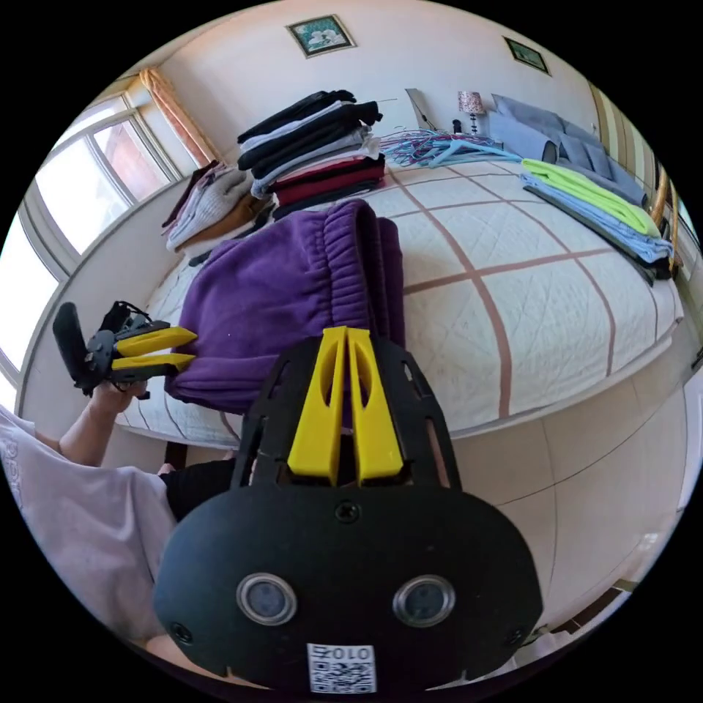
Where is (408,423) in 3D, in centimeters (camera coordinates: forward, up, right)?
(7.2, -2.3, 2.0)

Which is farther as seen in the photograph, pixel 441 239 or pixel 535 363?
pixel 441 239

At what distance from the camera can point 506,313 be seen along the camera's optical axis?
0.177 m

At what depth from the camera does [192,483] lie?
0.227 m

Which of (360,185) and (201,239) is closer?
(360,185)

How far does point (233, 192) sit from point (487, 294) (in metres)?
0.729

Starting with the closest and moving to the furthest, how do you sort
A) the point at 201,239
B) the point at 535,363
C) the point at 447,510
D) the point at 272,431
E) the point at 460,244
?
1. the point at 447,510
2. the point at 272,431
3. the point at 535,363
4. the point at 460,244
5. the point at 201,239

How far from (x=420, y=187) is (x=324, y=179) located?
0.780ft

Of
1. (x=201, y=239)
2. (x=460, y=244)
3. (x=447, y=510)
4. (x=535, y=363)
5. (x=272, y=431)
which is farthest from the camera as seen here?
(x=201, y=239)

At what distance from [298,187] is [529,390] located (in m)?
0.640

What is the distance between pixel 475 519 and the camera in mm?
41

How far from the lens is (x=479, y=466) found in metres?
0.564

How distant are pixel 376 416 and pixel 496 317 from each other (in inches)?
7.33

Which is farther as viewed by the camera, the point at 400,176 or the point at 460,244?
the point at 400,176

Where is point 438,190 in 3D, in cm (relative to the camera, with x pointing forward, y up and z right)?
(33.9, 37.1, 18.7)

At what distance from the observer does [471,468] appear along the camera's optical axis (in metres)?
0.571

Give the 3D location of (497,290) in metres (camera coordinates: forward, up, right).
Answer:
(0.188, 0.077, 0.160)

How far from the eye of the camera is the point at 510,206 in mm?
251

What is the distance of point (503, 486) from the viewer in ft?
1.649

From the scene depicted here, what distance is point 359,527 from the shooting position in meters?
0.042

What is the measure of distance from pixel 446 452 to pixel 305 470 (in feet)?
0.158

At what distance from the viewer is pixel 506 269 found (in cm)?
19.4

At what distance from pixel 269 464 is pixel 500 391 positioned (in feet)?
0.719
